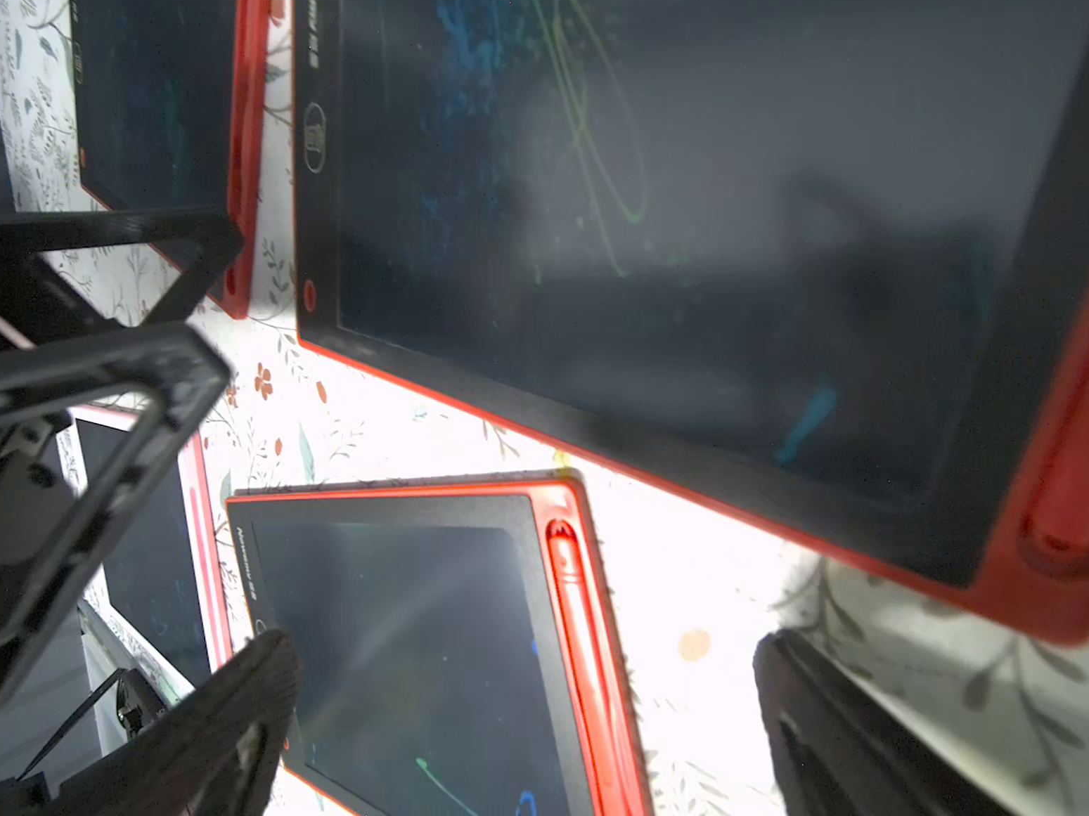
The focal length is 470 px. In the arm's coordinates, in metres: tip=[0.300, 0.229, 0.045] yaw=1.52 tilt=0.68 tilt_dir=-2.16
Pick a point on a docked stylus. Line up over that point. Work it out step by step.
Docked stylus: at (569, 600)
Going straight down, the gripper lands at: (614, 578)
Error right in the picture ≈ -0.012 m
Error up in the picture ≈ -0.009 m
Picture right, in the arm's axes = (cos(yaw), sin(yaw)) = (cos(1.52), sin(1.52)) = (0.051, 0.999)
Picture up, in the arm's axes = (-sin(yaw), cos(yaw)) = (-0.999, 0.051)
Move = error right × picture right + error up × picture up = -0.012 × (0.051, 0.999) + (-0.009) × (-0.999, 0.051) = (0.008, -0.012) m
New position = tip + move = (0.300, 0.229) + (0.008, -0.012) = (0.308, 0.217) m
Length of the move = √(0.008² + (-0.012)²) = 0.014 m
Lined up before the move (within 0.02 m)? 0.014 < 0.02, so yes
